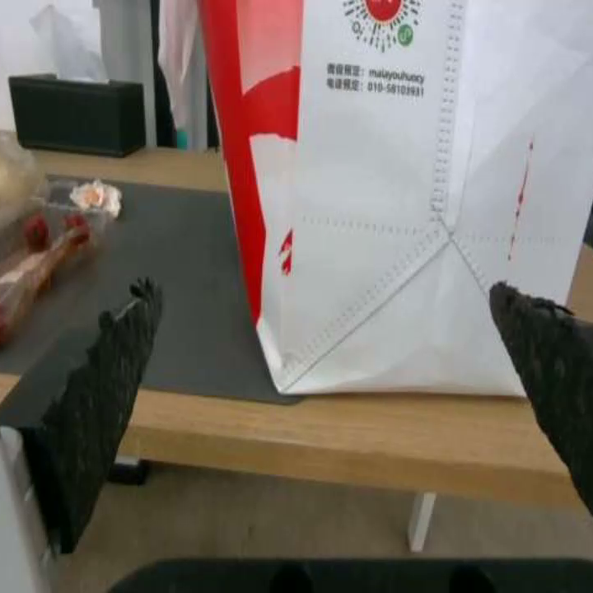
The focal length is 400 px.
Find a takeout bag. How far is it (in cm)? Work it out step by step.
Location: (428, 213)
Endpoints: (231, 198), (592, 198)
Apparent size = 592 - 231 = 361 px
Real size ~ 24.1 cm
Distance = focal length * real size / apparent size = 400 * 24.1 / 361 = 26.7 cm
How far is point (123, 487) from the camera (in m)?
1.197
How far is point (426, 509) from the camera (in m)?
1.141
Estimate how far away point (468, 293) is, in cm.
26.2
